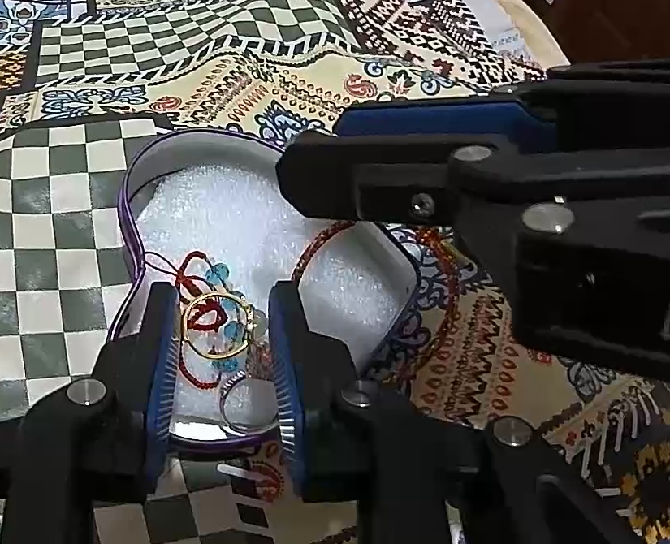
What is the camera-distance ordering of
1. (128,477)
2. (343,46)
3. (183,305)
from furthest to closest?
(343,46)
(183,305)
(128,477)

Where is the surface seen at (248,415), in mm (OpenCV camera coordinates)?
(-23, 42, 138)

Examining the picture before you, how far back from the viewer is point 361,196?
103mm

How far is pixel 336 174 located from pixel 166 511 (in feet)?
0.372

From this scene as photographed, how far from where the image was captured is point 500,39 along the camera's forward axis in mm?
474

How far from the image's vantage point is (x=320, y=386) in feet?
0.299

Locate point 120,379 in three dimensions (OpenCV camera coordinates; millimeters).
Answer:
(-38, 21, 85)

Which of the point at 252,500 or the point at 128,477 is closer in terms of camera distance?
the point at 128,477

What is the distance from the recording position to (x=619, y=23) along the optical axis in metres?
1.555

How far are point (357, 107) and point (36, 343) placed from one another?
0.404 feet

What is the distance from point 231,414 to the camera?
0.138 meters

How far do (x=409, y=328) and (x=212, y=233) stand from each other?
0.079 meters

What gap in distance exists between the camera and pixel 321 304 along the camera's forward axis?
0.160 metres

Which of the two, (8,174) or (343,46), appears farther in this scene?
(343,46)

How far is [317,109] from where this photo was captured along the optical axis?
0.237 m

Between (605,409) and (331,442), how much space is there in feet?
0.446

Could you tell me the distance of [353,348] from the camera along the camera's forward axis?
153mm

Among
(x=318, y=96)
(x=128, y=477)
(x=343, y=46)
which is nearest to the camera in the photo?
(x=128, y=477)

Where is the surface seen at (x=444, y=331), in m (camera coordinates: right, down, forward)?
(0.039, 0.022, 0.176)

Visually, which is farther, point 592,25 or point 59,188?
point 592,25

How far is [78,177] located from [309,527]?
0.482 feet

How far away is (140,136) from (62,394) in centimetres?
13.3

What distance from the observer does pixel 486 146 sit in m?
0.090
